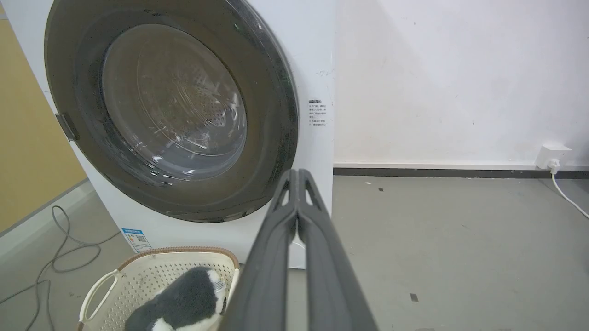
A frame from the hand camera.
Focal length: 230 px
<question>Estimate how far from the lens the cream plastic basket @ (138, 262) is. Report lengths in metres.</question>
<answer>0.545 meters</answer>
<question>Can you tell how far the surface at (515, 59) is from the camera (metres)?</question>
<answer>0.715 meters</answer>
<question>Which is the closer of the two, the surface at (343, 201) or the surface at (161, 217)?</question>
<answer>the surface at (161, 217)</answer>
